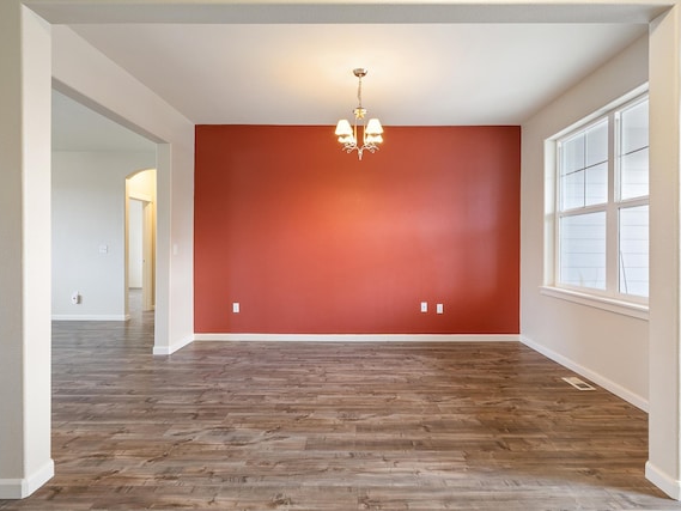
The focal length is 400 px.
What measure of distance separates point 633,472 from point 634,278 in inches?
66.4

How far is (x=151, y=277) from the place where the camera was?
27.7ft

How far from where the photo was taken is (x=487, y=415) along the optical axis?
9.53ft

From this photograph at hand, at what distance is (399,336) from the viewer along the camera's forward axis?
5.20 metres

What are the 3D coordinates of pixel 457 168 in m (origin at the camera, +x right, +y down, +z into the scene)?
(1.53, -1.14, 5.16)

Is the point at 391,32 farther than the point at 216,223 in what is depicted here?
No

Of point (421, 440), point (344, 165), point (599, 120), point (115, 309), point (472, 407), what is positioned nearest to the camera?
point (421, 440)

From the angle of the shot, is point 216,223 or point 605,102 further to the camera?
point 216,223

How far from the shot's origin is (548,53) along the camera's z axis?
313cm

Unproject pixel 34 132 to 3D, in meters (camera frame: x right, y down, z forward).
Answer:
(-1.56, -0.63, 2.11)

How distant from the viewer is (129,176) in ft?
22.7

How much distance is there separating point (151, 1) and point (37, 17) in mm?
633

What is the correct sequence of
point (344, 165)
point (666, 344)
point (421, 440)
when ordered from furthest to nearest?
1. point (344, 165)
2. point (421, 440)
3. point (666, 344)

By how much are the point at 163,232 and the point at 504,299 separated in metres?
4.30

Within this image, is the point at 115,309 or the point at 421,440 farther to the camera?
the point at 115,309

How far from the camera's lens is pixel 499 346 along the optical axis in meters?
4.92

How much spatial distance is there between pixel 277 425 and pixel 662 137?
2870 millimetres

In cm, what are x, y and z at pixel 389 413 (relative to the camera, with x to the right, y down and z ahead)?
(37, 118, 298)

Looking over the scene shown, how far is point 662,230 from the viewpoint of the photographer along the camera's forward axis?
1993 millimetres

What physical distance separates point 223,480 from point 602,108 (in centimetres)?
403

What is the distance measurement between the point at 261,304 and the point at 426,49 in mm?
3578

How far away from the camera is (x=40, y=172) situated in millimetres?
2157

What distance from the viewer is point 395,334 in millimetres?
5218
